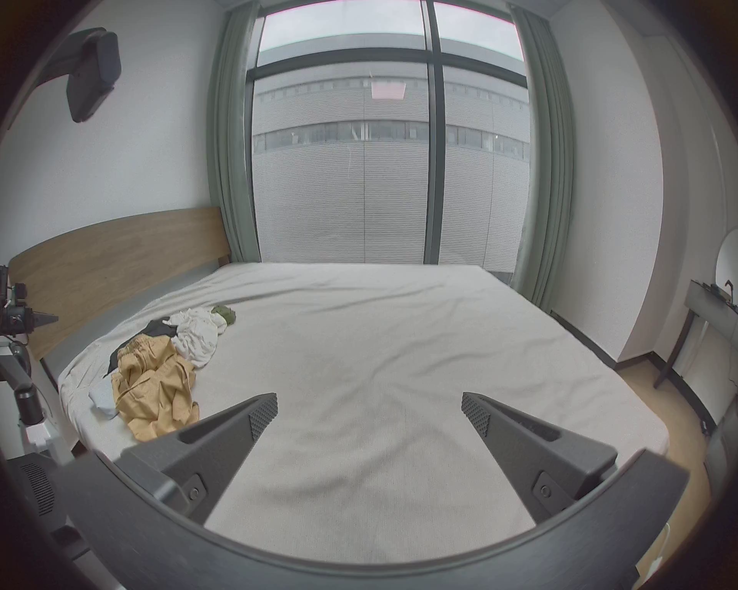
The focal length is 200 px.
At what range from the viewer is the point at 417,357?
502 millimetres

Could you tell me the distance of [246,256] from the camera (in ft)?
4.68

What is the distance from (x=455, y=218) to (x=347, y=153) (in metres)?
0.92

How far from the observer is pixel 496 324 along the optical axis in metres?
0.64

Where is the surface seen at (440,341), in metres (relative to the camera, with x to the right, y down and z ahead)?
(0.214, 0.134, 0.562)

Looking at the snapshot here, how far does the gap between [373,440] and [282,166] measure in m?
1.74

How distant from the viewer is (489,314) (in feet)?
2.33

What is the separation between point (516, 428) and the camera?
0.172 feet

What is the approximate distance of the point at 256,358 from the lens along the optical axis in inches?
19.29

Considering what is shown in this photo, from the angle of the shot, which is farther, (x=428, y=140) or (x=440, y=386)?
(x=428, y=140)

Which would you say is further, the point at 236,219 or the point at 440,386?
the point at 236,219

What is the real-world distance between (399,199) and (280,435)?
1.50 m

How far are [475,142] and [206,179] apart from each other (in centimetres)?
203.0

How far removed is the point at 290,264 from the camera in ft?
4.55

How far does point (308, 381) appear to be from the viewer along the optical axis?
42.7cm

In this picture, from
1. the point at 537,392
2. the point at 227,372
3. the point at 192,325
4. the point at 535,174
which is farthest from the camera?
the point at 535,174

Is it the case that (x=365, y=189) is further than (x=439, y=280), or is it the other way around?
(x=365, y=189)

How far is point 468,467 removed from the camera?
0.777ft

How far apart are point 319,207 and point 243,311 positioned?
1.02 m

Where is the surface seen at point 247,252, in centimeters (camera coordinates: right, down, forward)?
(-95.9, -34.1, 142.2)

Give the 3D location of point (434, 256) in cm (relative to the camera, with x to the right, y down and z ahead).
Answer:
(48.8, -28.8, 140.4)

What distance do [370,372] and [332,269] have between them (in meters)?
0.91

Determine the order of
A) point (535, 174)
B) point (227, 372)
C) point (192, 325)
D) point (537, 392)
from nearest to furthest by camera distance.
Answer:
1. point (537, 392)
2. point (227, 372)
3. point (192, 325)
4. point (535, 174)
